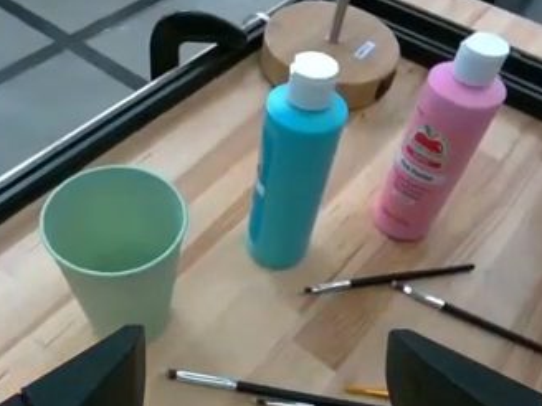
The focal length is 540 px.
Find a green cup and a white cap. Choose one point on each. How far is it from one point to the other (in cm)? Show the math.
Green cup: at (114, 212), depth ~ 34.3 cm
White cap: at (483, 51), depth ~ 31.9 cm
Difference in the image plane ~ 24.4 cm
Depth difference = 34.3 - 31.9 = 2.4 cm
Distance = sqrt(difference in the image plane**2 + depth difference**2) = sqrt(24.4**2 + 2.4**2) = 24.5 cm
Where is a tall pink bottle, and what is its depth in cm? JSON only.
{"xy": [465, 91], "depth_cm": 33.4}
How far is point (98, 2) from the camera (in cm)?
222.3
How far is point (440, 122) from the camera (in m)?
0.35
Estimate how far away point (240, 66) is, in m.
0.57
